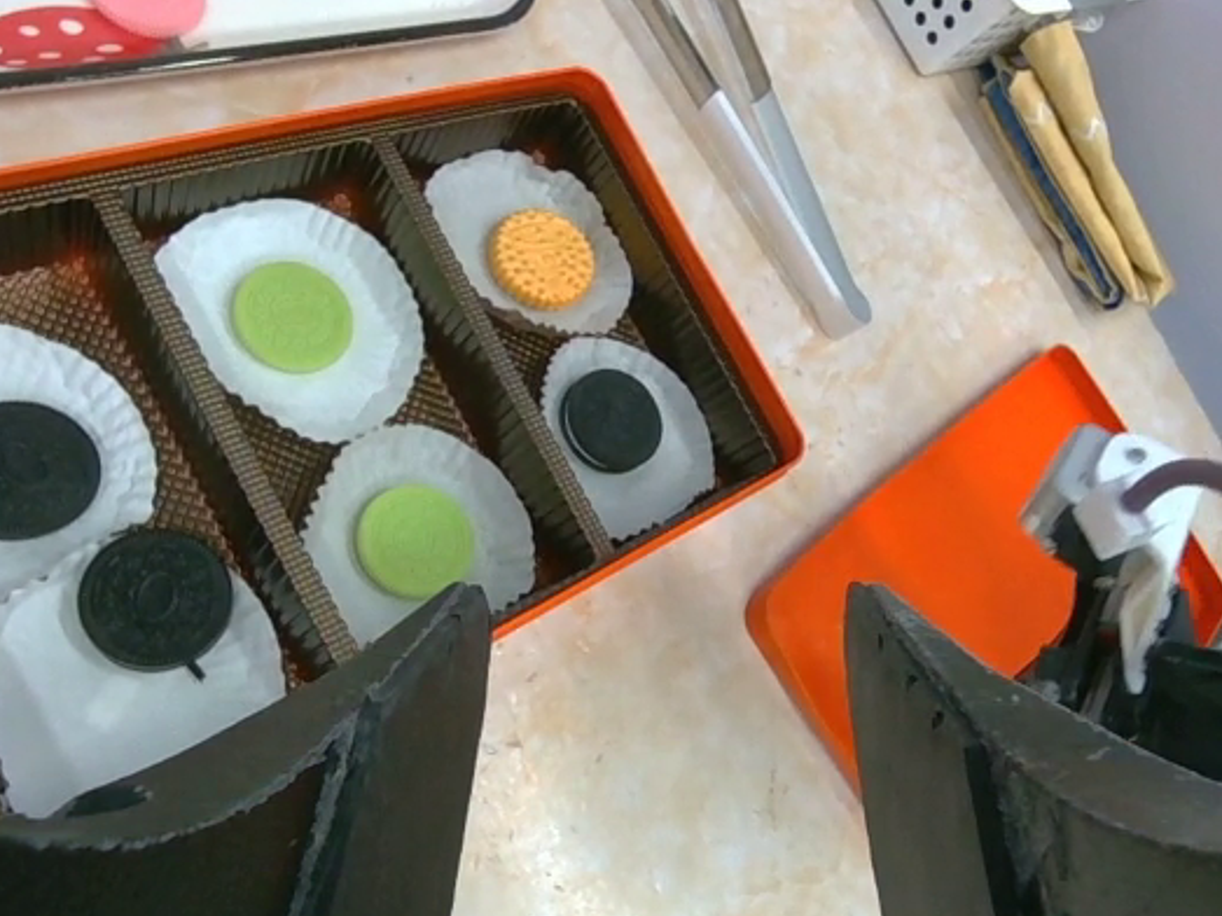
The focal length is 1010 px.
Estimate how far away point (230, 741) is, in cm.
9.0
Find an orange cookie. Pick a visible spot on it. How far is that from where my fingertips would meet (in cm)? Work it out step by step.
Where the fingertips would meet: at (664, 611), depth ≈ 14.9 cm
Orange cookie: at (540, 251), depth ≈ 45.0 cm
Forward = object depth - fingertip depth = 45.0 - 14.9 = 30.1 cm
Right of the fingertips ≈ -5.5 cm
Down from the fingertips ≈ -12.1 cm
Distance = sqrt(forward^2 + right^2 + down^2) = sqrt(30.1^2 + (-5.5)^2 + (-12.1)^2) = 32.9 cm
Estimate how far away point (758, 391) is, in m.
0.447
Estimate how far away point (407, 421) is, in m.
0.398
